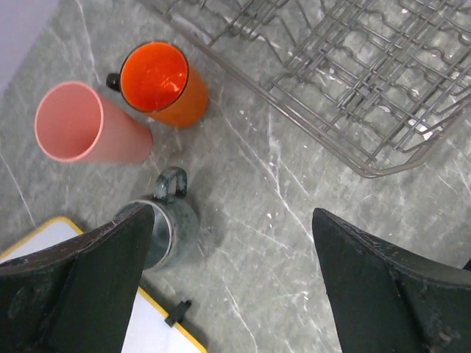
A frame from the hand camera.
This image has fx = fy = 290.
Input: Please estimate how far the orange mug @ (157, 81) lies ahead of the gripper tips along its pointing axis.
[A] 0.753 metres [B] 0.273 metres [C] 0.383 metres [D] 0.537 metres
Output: B
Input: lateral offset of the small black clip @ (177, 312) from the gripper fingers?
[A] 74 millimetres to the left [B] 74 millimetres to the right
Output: A
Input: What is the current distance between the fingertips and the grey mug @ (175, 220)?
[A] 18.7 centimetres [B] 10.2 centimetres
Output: A
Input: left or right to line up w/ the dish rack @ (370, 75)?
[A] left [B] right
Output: B
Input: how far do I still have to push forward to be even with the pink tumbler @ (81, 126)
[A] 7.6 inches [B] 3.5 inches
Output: A
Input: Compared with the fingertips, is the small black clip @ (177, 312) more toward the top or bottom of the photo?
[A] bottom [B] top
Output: A
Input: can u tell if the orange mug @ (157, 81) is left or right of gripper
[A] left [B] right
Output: A
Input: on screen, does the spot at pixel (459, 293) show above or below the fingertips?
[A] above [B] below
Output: B
